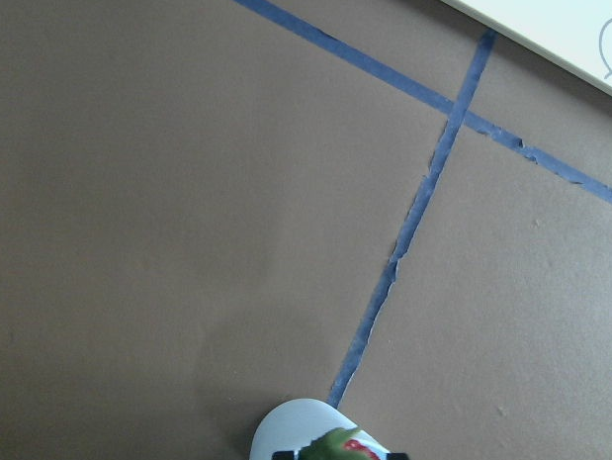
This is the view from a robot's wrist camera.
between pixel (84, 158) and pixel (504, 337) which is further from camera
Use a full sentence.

As for pixel (84, 158) and pixel (504, 337), the farther away is pixel (504, 337).

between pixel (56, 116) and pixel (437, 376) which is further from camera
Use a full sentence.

As for pixel (56, 116) and pixel (437, 376), the farther away is pixel (437, 376).

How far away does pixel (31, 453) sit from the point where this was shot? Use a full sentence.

Seen from the camera, pixel (31, 453) lies at a depth of 24.2cm.

